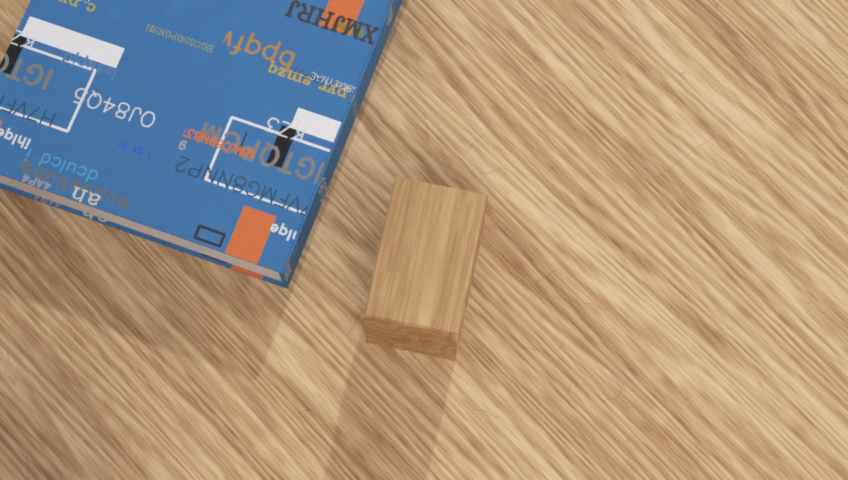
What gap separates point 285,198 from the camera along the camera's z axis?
687 mm

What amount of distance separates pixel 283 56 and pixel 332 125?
3.9 cm

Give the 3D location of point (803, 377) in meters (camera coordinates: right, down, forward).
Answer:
(0.161, 0.058, 0.690)

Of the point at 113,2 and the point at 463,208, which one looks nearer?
the point at 463,208

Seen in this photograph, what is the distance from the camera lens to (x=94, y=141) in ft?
2.276

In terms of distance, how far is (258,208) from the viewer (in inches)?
26.98

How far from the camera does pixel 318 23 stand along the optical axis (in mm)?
711

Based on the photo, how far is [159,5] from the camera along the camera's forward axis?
713 millimetres

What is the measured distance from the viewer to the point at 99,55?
0.705 m

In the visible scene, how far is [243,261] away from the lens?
2.266ft

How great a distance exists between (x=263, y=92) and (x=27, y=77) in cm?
10.2

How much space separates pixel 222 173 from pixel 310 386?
0.097 meters

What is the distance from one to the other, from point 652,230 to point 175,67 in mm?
218

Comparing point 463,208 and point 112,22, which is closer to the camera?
point 463,208

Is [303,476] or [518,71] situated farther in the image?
[518,71]

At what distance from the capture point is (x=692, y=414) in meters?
0.685

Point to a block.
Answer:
[424, 268]

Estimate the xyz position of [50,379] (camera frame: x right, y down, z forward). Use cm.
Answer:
(-15.7, 5.9, 68.8)
